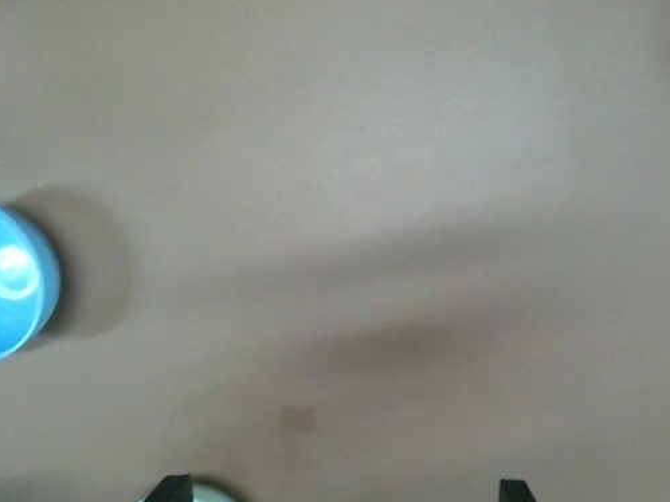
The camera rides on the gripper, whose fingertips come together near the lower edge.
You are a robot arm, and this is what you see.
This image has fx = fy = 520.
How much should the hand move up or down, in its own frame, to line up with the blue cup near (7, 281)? 4.3 centimeters up.
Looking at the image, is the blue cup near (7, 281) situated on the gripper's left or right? Left.
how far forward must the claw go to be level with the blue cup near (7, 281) Around 29.8 centimeters.
